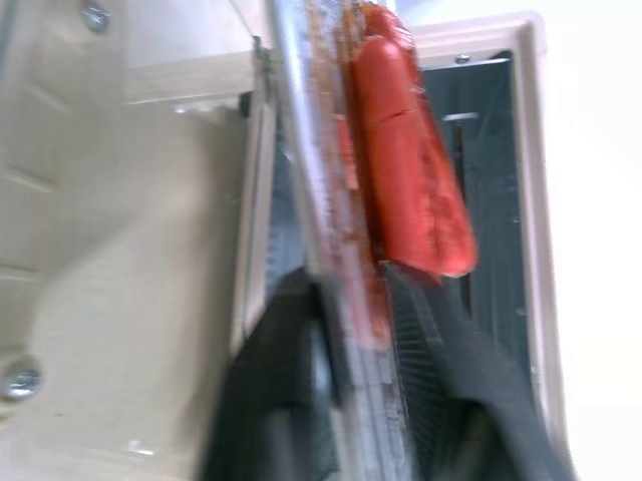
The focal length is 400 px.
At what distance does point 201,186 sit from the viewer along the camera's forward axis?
243 millimetres

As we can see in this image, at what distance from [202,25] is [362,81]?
7.83 inches

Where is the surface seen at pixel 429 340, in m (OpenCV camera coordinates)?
(0.018, 0.016, 0.063)

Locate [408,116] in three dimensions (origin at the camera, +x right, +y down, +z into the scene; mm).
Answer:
(25, -34, 109)

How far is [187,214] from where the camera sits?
0.238 meters

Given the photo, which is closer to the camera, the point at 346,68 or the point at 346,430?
the point at 346,430

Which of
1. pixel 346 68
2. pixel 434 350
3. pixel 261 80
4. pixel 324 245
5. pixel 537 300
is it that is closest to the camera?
pixel 434 350

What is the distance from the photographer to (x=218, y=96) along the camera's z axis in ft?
0.840

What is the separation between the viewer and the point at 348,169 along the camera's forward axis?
10.2 cm

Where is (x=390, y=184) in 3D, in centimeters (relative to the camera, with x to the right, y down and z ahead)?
(2.0, -1.5, 10.9)

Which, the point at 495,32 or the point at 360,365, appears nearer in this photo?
the point at 360,365

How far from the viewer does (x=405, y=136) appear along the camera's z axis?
109 millimetres

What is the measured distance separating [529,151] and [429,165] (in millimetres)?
105

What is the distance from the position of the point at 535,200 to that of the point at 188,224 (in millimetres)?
186

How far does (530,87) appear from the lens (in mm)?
192

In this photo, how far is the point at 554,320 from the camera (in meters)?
0.170

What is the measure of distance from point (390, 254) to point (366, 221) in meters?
0.011

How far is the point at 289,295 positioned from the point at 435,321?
2.7 cm

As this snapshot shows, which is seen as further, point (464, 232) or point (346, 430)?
point (464, 232)

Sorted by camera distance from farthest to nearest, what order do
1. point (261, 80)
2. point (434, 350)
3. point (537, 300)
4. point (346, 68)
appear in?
point (261, 80) → point (537, 300) → point (346, 68) → point (434, 350)

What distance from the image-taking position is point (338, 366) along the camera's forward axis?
0.263 feet

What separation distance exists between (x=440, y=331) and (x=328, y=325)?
0.96 inches

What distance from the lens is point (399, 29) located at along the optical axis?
0.127m
